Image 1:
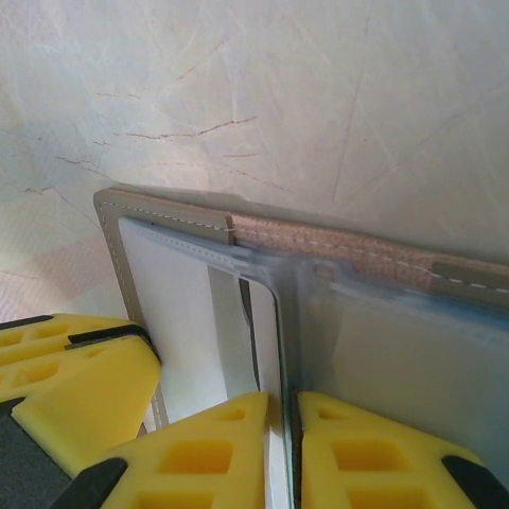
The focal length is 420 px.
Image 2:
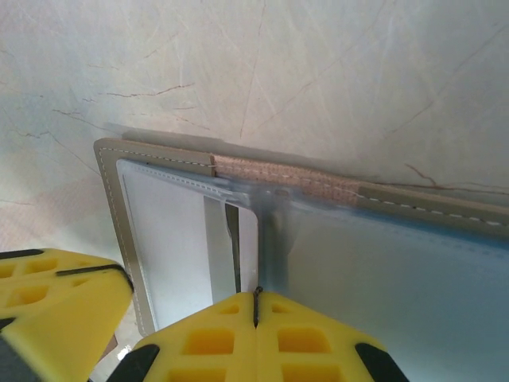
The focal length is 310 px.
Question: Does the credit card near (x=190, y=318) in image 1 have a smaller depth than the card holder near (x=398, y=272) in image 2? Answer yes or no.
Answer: no

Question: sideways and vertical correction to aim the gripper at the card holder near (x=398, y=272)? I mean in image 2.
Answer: right 3.5cm / up 2.1cm

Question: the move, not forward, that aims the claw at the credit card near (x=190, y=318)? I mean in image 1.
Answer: left 2.4cm / up 0.8cm

